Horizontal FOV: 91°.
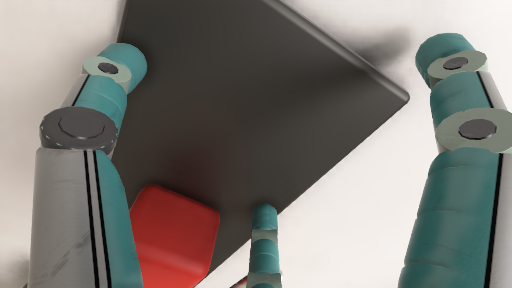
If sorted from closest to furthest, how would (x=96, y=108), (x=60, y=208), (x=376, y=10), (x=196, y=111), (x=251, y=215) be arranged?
1. (x=60, y=208)
2. (x=96, y=108)
3. (x=376, y=10)
4. (x=196, y=111)
5. (x=251, y=215)

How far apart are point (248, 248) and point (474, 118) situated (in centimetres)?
22.4

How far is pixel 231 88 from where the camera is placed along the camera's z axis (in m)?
0.13

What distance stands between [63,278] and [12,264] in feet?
1.32

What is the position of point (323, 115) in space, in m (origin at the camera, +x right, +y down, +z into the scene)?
(0.036, -0.015, 0.135)

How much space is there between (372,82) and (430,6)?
0.04 m

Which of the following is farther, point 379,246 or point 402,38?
point 379,246

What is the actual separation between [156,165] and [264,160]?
73 millimetres

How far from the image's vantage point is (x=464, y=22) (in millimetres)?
113

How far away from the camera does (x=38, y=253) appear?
0.05m

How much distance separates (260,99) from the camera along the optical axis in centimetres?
13.2

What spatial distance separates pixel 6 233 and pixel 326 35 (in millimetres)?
364

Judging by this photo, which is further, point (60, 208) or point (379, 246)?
point (379, 246)

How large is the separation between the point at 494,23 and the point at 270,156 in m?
0.12

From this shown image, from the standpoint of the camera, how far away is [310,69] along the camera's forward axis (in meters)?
0.12

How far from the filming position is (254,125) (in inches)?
5.61

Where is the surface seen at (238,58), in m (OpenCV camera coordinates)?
(-0.008, -0.041, 0.119)

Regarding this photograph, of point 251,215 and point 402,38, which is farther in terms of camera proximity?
point 251,215

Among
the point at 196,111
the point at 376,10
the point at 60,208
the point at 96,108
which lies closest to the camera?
the point at 60,208

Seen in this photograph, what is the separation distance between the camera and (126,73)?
3.83 inches

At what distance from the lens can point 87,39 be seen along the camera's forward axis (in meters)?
0.13

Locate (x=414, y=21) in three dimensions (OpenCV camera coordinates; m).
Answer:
(0.072, -0.056, 0.115)

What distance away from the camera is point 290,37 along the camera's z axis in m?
0.11
